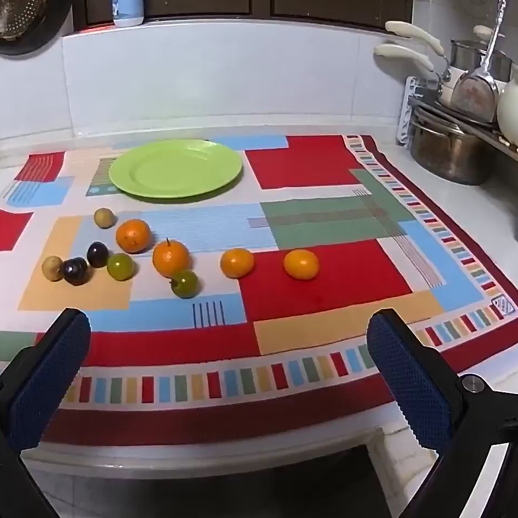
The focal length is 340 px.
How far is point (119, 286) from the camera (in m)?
0.335
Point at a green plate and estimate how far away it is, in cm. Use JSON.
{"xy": [176, 169], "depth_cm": 56.3}
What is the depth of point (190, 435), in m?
0.203
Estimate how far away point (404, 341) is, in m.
0.083
